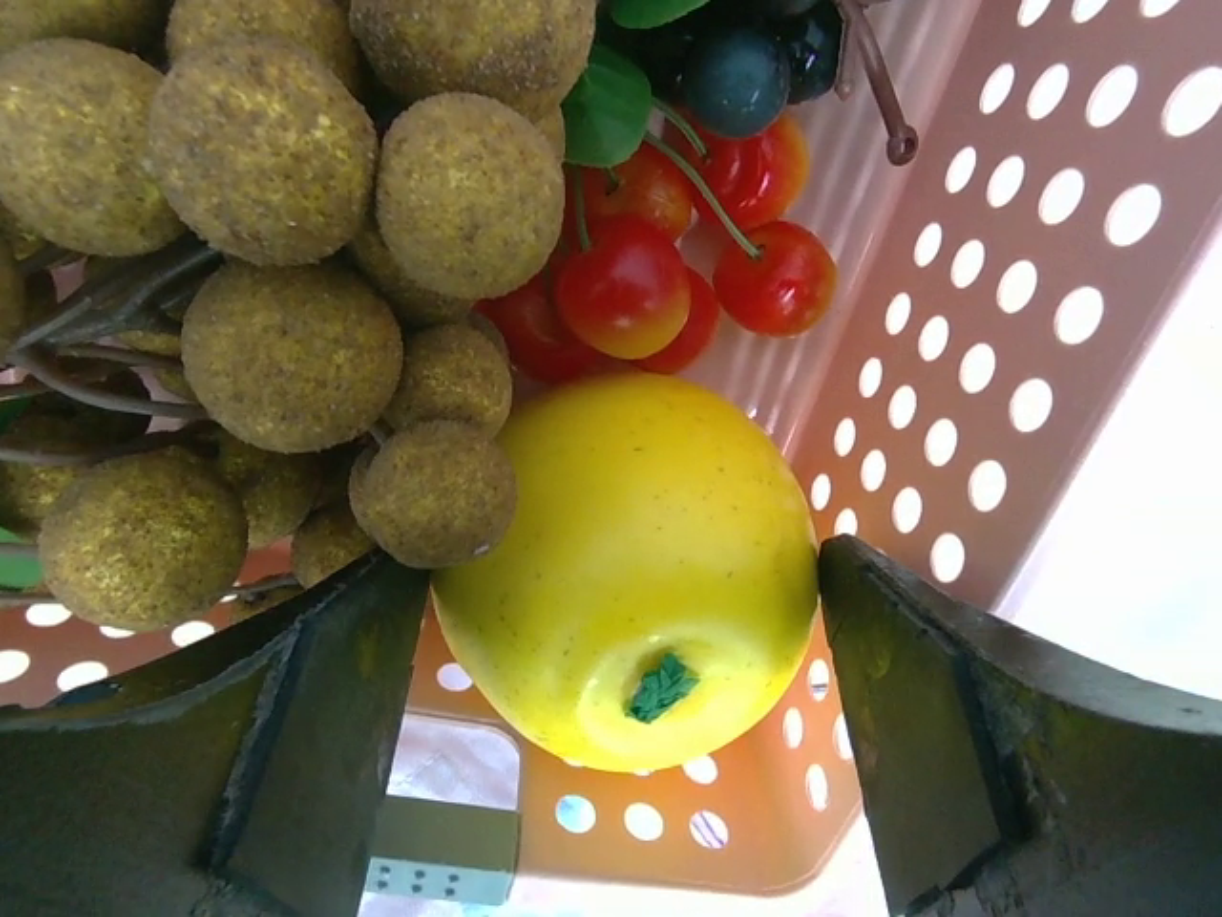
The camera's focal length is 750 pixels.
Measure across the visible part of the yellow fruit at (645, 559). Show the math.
Actual span: about 7.1 cm
Opposite edges: (552, 752), (723, 400)
Span in the image = sqrt((723 - 552)^2 + (752 - 400)^2) = 391 px
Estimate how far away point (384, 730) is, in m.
0.12
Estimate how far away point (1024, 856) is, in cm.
7.4
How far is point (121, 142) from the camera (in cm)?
7.4
